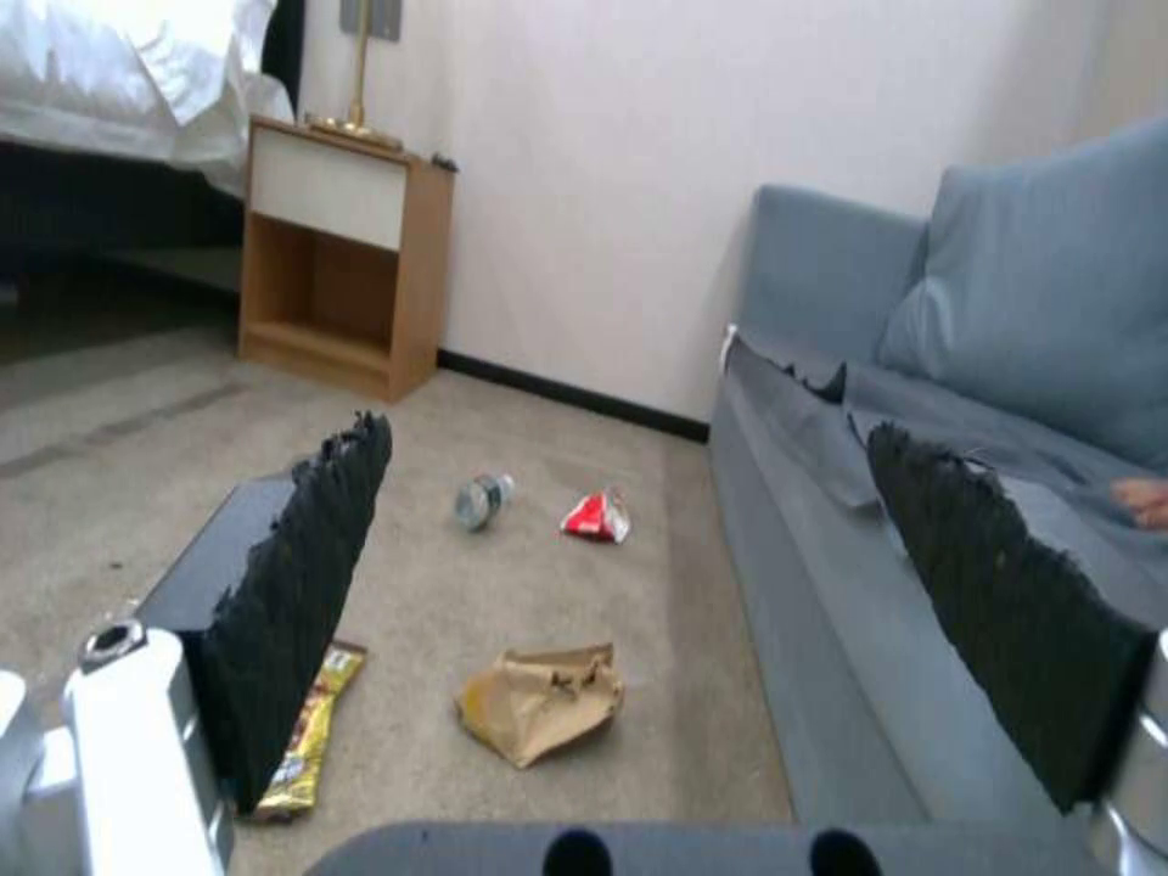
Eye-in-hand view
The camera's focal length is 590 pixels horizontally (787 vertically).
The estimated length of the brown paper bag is 6.6 in.
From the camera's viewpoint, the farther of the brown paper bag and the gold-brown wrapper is the brown paper bag.
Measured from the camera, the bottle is 38.9 in away.
